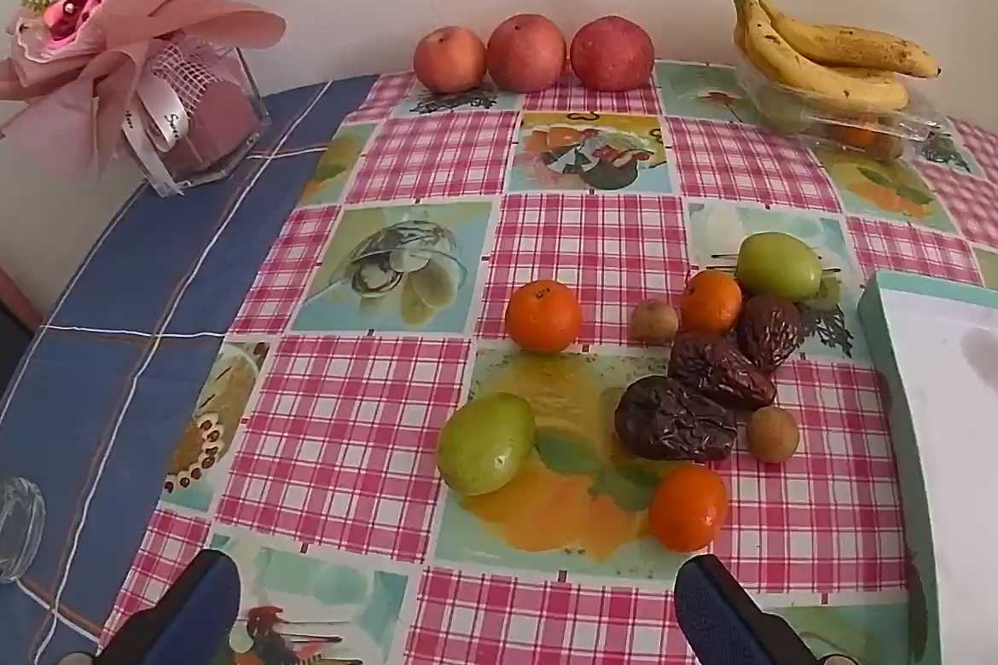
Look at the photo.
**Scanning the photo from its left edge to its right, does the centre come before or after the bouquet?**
after

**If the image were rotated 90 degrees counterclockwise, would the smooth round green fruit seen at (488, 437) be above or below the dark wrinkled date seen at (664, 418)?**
below

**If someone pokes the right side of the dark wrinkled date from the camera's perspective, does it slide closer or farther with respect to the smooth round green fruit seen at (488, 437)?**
closer

